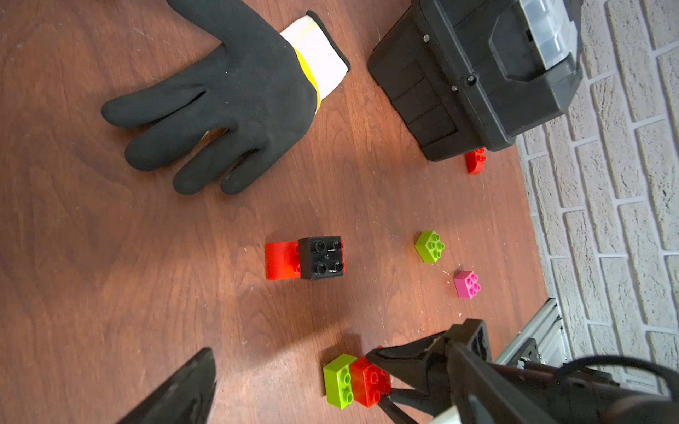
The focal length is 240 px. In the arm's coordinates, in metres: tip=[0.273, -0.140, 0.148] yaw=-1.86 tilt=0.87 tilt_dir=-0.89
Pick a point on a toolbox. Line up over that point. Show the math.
Toolbox: at (477, 73)
Where the gripper would land: (246, 310)
Error right in the picture ≈ 0.210 m
Error up in the picture ≈ 0.238 m
Picture right, in the arm's axes = (cos(yaw), sin(yaw)) = (cos(-1.86), sin(-1.86)) = (-0.285, -0.958)
Picture up, in the arm's axes = (-sin(yaw), cos(yaw)) = (0.958, -0.285)
Move = error right · picture right + error up · picture up = 0.210 · (-0.285, -0.958) + 0.238 · (0.958, -0.285) = (0.168, -0.269) m
Target = tip + move = (0.273, -0.140) + (0.168, -0.269) = (0.441, -0.409) m
Distance to move = √(0.168² + (-0.269)²) = 0.317 m
Lined up already (within 0.02 m)? 0.317 ≥ 0.02, so no
